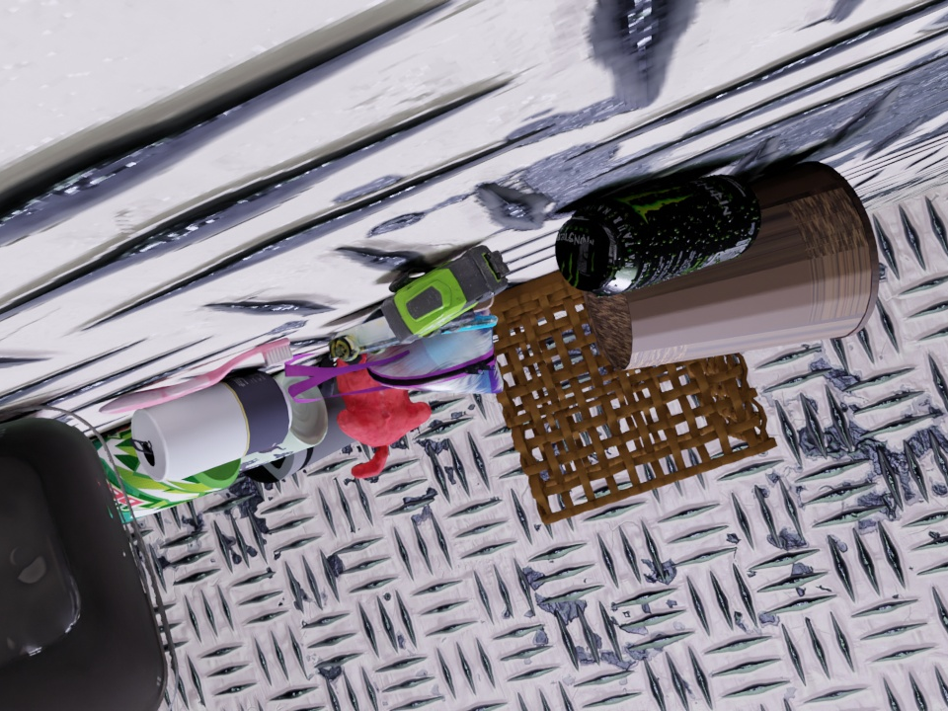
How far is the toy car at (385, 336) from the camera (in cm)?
61.5
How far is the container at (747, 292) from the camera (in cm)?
66.1
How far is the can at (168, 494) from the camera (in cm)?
81.6
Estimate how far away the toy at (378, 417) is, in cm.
84.5
